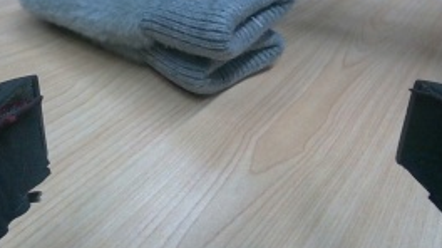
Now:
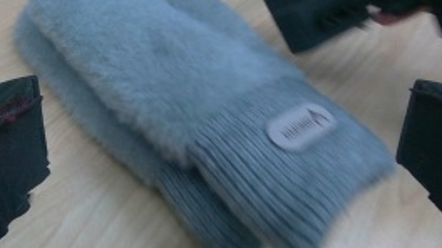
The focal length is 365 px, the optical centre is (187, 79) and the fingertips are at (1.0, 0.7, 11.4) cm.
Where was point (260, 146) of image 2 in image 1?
[181, 1]
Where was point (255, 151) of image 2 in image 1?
[178, 4]
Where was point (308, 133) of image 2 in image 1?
out of view
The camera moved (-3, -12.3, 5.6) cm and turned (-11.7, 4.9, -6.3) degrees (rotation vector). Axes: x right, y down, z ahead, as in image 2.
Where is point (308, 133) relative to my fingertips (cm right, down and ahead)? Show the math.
In image 1: out of view, so can't triangulate
Estimated depth ≈ 14.3 cm
Right of the camera = (x − centre x) × depth ÷ focal length = (308 − 187) × 14.3 ÷ 365 = 4.7 cm
Down from the camera = (y − centre y) × depth ÷ focal length = (133 − 79) × 14.3 ÷ 365 = 2.1 cm
Offset = (right, down, depth) − fingertips = (4.7, 2.1, 14.3) − (1.0, 0.7, 11.4) = (3.7, 1.4, 2.9) cm
Would closing now pinch that exact spot? no
